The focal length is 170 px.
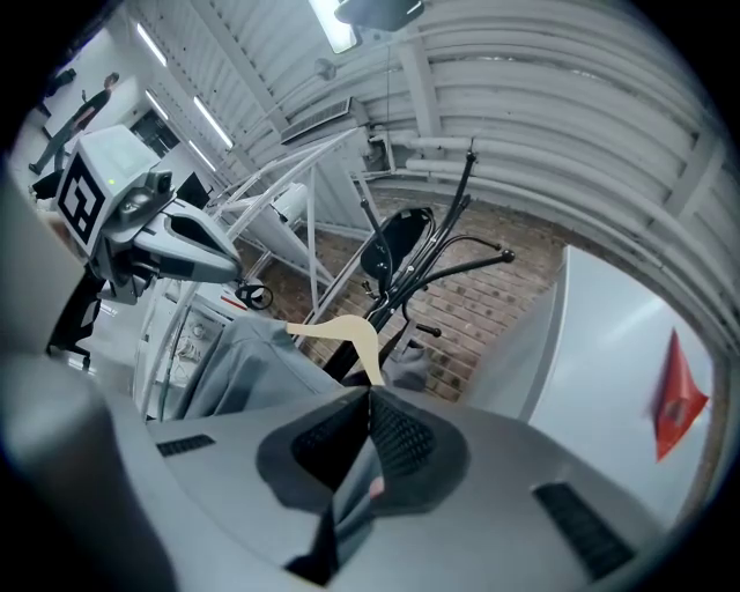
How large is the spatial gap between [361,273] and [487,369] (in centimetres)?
86.1

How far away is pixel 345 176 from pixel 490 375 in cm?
99.8

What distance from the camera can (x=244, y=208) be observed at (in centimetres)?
60.5

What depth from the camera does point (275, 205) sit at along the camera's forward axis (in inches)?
29.96

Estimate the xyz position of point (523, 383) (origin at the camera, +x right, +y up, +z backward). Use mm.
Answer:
(212, -123, -182)

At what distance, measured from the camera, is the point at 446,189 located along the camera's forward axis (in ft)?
4.041

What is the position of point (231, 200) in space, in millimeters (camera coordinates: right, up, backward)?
(-1069, 727, -1039)

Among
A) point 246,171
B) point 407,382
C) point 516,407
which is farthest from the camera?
point 246,171

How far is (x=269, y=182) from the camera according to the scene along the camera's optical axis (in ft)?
3.819

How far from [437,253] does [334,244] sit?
1068 millimetres

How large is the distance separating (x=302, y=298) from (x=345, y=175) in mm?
810

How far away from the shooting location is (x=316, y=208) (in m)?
1.236

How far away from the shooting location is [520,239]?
841mm

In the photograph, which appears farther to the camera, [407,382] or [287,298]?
[287,298]

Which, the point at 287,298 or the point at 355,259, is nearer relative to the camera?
the point at 355,259

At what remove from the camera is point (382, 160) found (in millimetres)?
1471

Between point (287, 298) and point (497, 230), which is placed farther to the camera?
point (287, 298)

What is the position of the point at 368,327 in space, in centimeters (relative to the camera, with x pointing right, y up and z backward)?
(-0.5, -5.7, -29.9)

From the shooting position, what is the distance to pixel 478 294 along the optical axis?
795 millimetres

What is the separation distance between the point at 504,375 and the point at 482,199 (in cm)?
131.8

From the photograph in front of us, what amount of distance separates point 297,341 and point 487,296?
99.7 centimetres

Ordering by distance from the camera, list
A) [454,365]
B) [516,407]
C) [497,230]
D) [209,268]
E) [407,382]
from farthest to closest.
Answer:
[497,230], [454,365], [407,382], [516,407], [209,268]

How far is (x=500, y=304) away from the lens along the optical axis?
733mm
